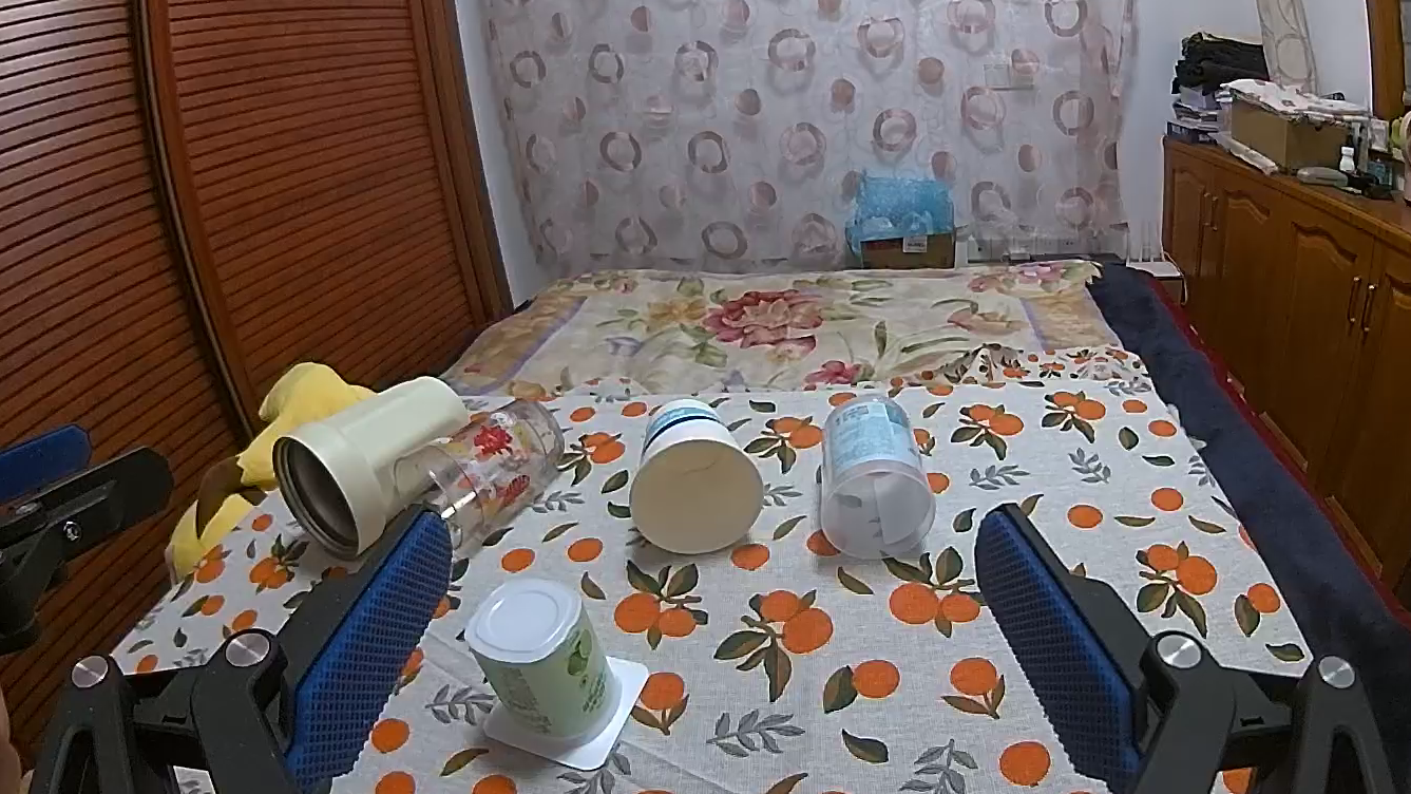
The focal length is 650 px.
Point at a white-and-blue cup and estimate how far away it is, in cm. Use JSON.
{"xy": [697, 478], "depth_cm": 33.3}
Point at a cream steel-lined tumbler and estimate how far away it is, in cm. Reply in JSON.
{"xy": [362, 458], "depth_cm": 35.4}
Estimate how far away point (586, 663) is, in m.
0.234
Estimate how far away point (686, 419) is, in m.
0.366
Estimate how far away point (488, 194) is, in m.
2.401
